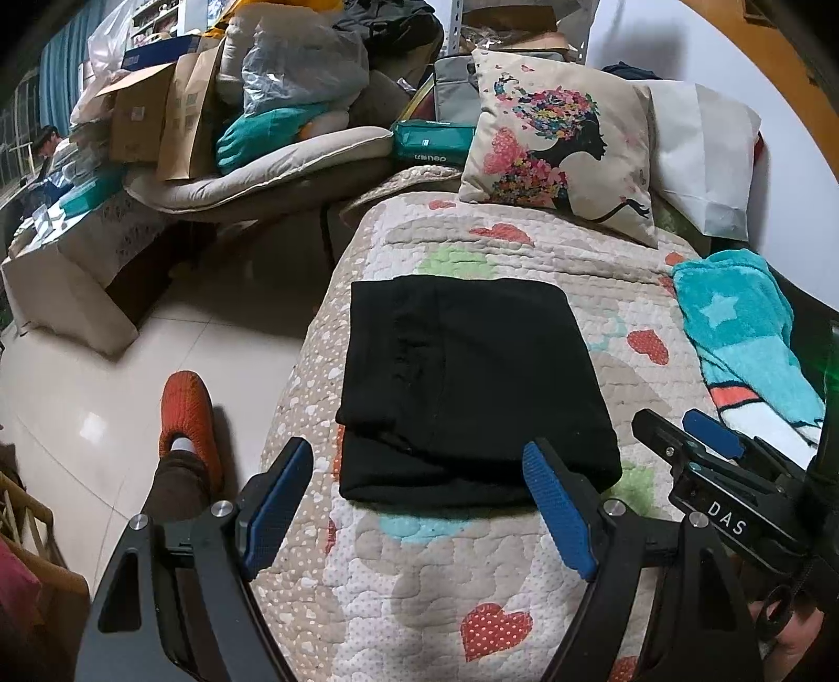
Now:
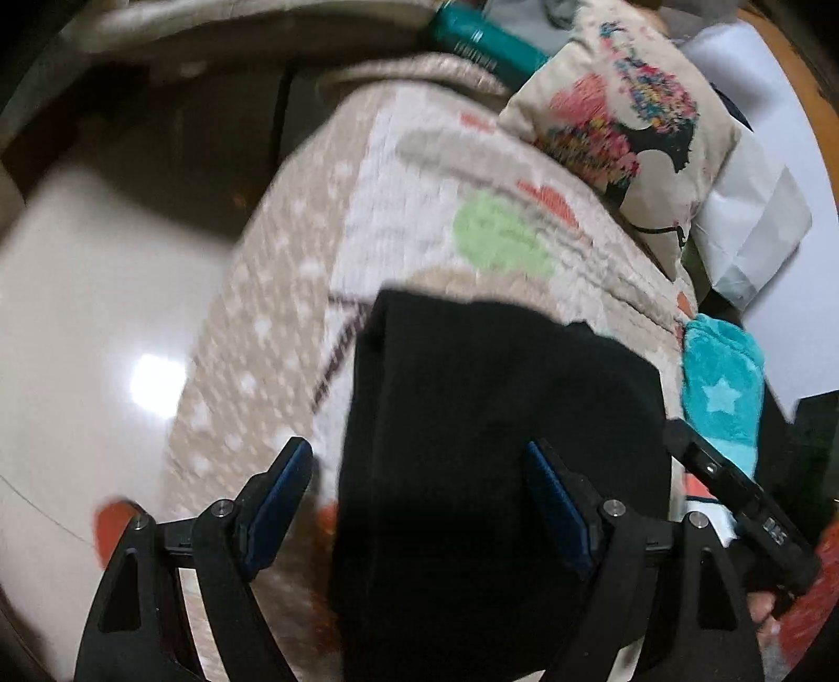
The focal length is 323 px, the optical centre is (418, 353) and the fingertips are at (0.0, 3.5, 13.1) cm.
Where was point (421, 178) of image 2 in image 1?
[400, 251]
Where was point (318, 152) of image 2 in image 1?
[347, 256]
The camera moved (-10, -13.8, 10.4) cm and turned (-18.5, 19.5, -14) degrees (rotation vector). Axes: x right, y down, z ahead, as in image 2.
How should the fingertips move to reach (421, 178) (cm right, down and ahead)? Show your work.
Same point in image 1: (400, 251)
Lens distortion: large, but it mostly cancels out here
Corrected for the turn = (400, 251) rotated by (18.5, -19.5, 14) degrees = (317, 87)
Shift in x = 317 - 421 = -104 px
Pixels from centre = 317 - 418 = -101 px
Depth = (focal length · move right - pixels from centre · move ahead) / shift = (323 · (-10) - (-101) · 10.4) / (-104) = (-3230 - (-1050.4)) / (-104) = -2179.6 / (-104) = 21.0 cm
Right of the camera ≈ 0.2 cm
Down from the camera ≈ -12.7 cm
From the fingertips = (right, down, depth) - fingertips = (0.2, -12.7, 21.0) - (0.0, 3.5, 13.1) = (0.2, -16.2, 7.9) cm
Between the fingers? no
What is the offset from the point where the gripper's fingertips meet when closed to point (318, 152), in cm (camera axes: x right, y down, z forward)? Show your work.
Same point in image 1: (347, 256)
Lens distortion: too large to triangulate
Estimated depth ≈ 22.0 cm
Right of the camera ≈ -8.3 cm
Down from the camera ≈ -16.6 cm
From the fingertips = (right, down, depth) - fingertips = (-8.3, -16.6, 22.0) - (0.0, 3.5, 13.1) = (-8.3, -20.1, 8.9) cm
Between the fingers? no
